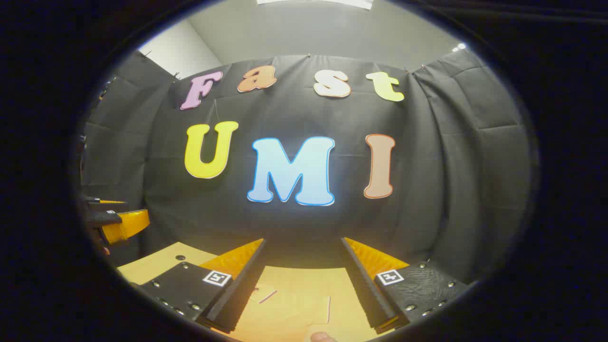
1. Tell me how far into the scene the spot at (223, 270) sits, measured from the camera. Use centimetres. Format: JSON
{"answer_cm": 7.6}
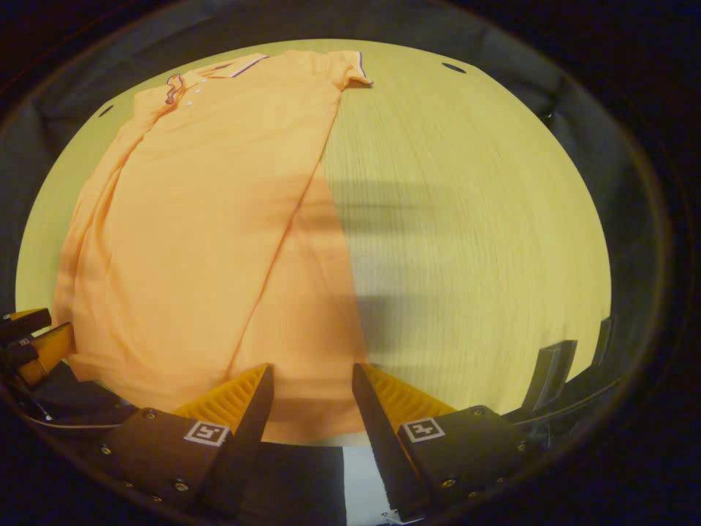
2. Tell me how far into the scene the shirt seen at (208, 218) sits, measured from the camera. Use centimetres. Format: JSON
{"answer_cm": 14.7}
